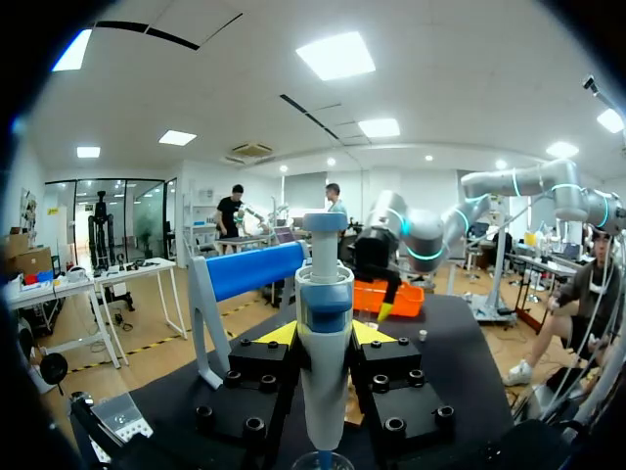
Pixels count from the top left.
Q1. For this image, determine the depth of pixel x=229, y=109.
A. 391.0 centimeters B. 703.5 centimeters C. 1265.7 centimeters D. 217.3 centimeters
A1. D

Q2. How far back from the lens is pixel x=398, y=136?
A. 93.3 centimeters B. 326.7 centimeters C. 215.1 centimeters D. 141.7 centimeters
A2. B

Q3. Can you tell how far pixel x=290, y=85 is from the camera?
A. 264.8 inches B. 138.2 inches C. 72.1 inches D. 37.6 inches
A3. C

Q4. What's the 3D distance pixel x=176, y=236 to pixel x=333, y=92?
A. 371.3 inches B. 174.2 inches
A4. B

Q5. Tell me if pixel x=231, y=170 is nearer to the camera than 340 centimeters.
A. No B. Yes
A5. A

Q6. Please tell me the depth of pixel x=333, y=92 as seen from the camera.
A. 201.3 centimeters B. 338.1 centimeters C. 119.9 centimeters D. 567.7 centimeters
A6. A

